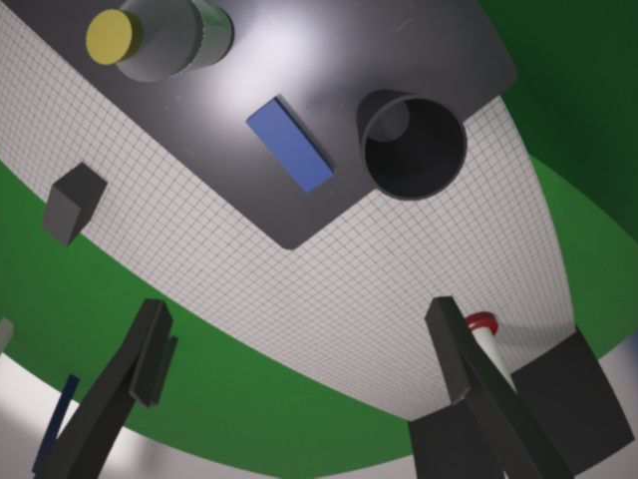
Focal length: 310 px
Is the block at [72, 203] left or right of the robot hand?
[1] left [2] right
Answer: [1]
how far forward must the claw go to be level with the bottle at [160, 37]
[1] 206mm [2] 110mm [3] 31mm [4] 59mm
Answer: [2]
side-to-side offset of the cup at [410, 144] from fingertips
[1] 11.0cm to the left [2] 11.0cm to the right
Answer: [2]
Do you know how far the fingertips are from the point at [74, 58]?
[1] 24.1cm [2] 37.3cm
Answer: [2]
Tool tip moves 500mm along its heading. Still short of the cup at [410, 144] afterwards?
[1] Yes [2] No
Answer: [2]
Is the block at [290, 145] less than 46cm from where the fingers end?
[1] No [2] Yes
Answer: [2]
